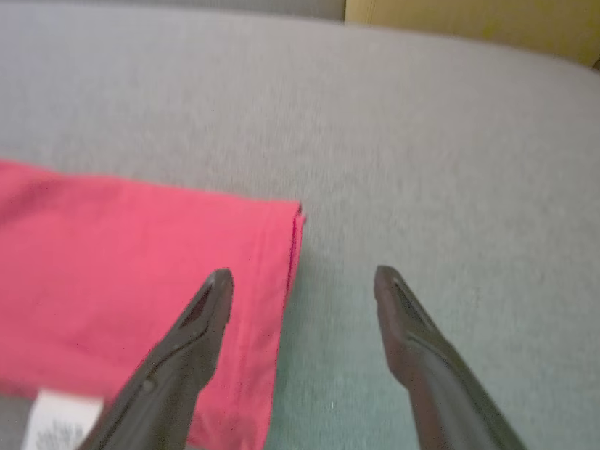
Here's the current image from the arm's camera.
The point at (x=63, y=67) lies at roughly 264 mm from the camera.
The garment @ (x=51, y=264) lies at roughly 161 mm from the camera.
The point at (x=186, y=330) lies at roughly 83 mm from the camera.
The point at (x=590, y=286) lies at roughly 195 mm from the camera.
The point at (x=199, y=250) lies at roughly 163 mm from the camera.
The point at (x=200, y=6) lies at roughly 457 mm from the camera.
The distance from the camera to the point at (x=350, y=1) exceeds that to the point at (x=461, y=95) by 195 mm.
